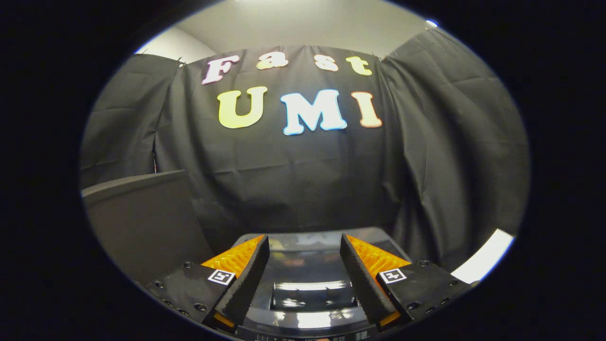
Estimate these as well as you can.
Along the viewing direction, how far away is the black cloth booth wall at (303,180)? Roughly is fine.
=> Maybe 0.85 m.
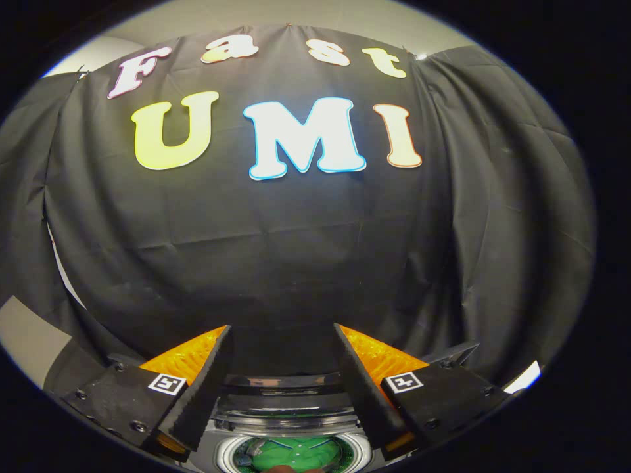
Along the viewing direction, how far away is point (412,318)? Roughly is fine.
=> Maybe 0.87 m.
